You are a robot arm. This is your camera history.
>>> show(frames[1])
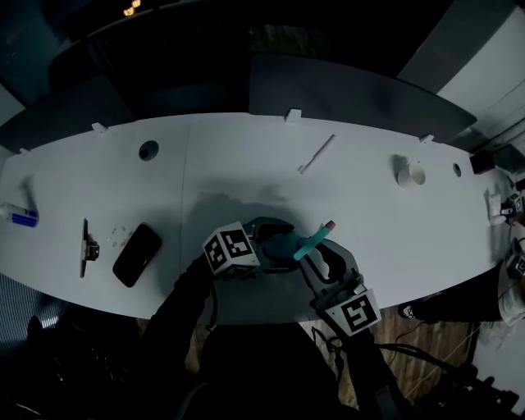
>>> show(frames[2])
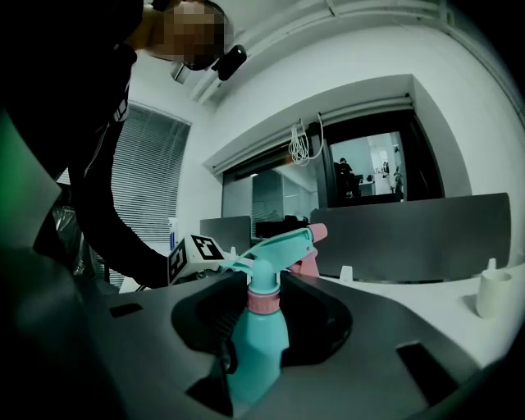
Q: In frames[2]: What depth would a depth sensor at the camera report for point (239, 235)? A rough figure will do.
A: 0.74 m
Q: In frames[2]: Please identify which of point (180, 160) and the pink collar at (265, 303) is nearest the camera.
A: the pink collar at (265, 303)
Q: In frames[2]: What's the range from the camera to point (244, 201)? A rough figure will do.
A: 1.71 m
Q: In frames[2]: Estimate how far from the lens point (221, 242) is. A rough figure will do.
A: 0.89 m
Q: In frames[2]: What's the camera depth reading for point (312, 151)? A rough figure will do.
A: 0.86 m
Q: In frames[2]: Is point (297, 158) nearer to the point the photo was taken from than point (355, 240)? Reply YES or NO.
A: NO
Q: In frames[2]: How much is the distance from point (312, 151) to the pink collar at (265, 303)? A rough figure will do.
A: 1.01 m
